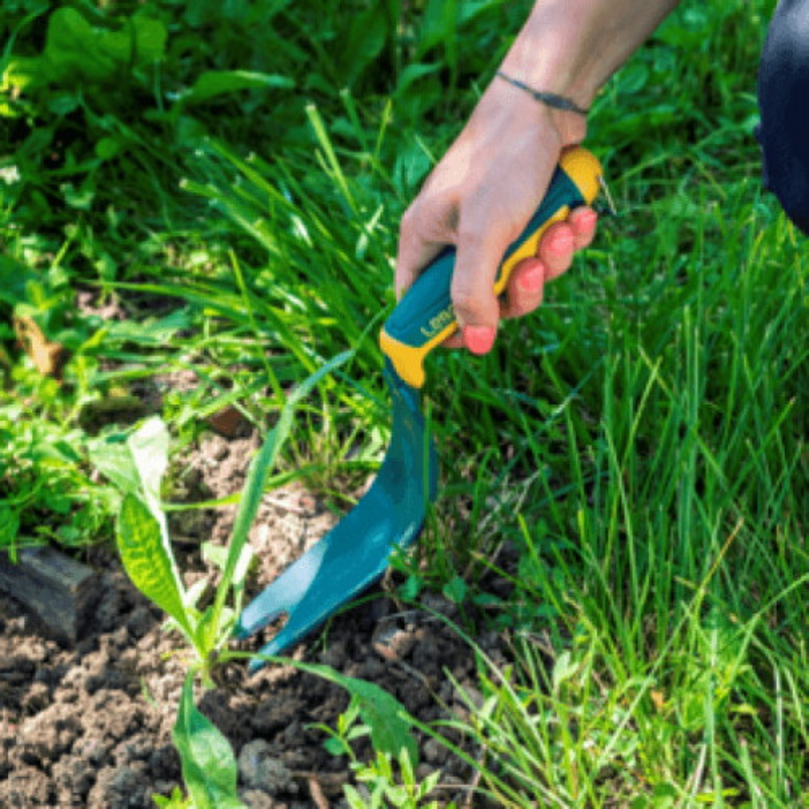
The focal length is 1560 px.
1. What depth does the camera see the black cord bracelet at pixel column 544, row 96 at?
The black cord bracelet at pixel column 544, row 96 is at a depth of 772 mm.
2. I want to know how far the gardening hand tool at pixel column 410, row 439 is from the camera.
The camera depth at the gardening hand tool at pixel column 410, row 439 is 813 mm.
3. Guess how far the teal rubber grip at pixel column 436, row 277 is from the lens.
In camera coordinates, the teal rubber grip at pixel column 436, row 277 has a depth of 766 mm.
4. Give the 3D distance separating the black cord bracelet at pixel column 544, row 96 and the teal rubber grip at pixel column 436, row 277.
Straight-line distance, the black cord bracelet at pixel column 544, row 96 to the teal rubber grip at pixel column 436, row 277: 105 mm.
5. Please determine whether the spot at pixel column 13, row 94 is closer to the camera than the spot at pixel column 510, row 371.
no
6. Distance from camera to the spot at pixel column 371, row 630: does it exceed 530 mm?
yes
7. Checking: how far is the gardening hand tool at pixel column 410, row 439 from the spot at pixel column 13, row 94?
The segment joining the gardening hand tool at pixel column 410, row 439 and the spot at pixel column 13, row 94 has a length of 403 mm.
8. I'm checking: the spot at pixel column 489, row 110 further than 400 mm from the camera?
yes
